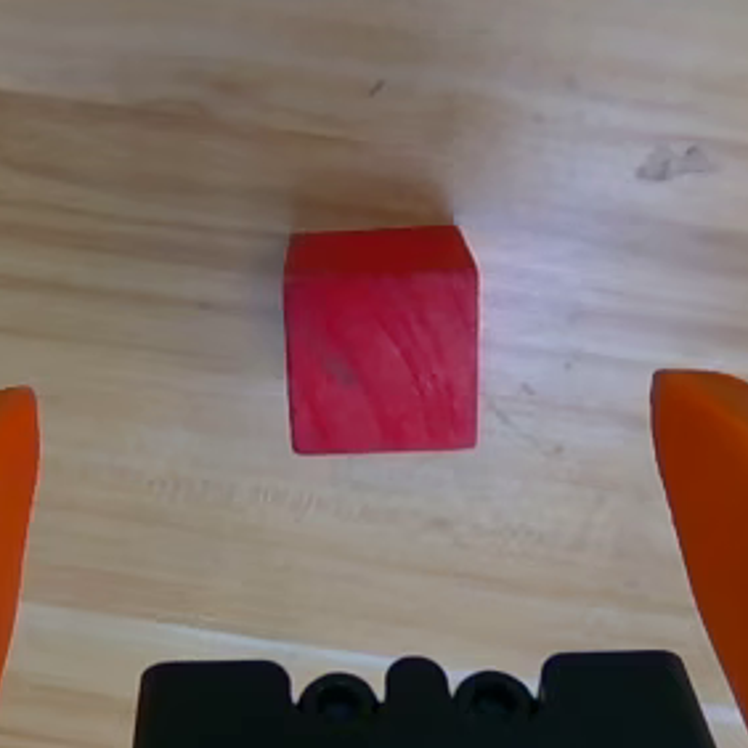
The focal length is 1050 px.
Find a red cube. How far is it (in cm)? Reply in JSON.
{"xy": [380, 301], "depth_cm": 21.2}
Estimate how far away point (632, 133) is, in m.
0.24
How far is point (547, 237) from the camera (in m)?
0.25
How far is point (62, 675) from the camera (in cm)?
30.0
